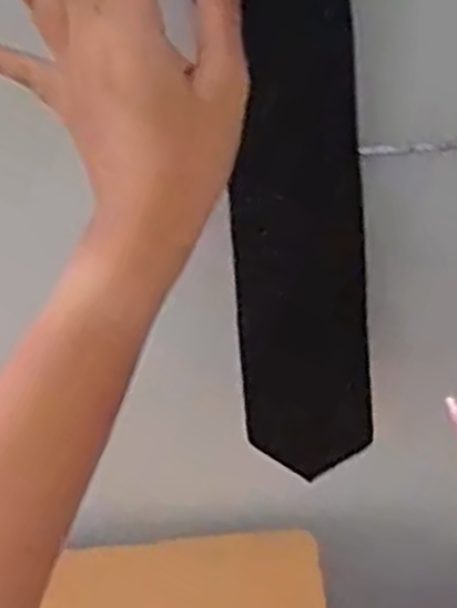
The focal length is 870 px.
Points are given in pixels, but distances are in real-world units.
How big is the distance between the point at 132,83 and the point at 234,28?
0.159 feet

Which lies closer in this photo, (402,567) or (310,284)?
(310,284)

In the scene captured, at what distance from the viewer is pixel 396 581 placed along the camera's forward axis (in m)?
0.937

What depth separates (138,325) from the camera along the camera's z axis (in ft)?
1.071

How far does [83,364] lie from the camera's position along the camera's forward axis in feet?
1.039

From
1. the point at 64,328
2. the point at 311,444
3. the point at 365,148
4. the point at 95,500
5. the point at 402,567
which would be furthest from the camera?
the point at 402,567

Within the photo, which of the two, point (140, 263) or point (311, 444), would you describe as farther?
point (311, 444)

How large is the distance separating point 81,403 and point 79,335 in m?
0.026

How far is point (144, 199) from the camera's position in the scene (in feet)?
1.033

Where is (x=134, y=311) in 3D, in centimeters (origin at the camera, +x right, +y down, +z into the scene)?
(-3.4, 0.3, 32.4)

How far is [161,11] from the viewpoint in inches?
13.07

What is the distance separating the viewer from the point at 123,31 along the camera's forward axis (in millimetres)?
318

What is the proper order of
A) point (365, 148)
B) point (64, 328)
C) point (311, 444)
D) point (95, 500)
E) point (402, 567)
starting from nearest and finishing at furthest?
point (64, 328) < point (365, 148) < point (311, 444) < point (95, 500) < point (402, 567)

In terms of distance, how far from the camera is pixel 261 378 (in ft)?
1.681

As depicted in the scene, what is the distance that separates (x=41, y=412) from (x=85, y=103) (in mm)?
115

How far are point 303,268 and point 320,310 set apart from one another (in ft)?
0.099

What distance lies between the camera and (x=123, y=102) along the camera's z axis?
31.9 cm

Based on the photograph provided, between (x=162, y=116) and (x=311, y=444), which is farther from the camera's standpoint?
(x=311, y=444)

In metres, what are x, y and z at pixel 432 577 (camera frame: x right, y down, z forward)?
(0.227, 0.306, 0.935)

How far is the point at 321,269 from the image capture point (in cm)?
45.9

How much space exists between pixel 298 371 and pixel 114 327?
0.205 meters

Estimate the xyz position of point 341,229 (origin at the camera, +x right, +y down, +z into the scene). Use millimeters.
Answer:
(57, -37, 445)

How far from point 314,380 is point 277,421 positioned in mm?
40
